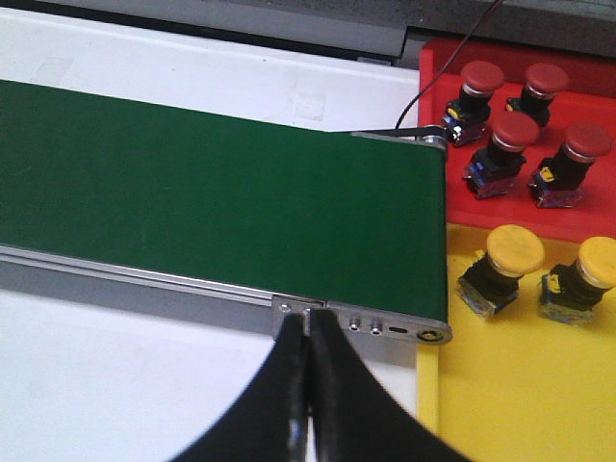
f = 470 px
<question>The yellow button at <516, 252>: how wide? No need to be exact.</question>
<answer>About 36 mm.</answer>
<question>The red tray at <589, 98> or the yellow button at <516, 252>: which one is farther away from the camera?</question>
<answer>It would be the red tray.</answer>
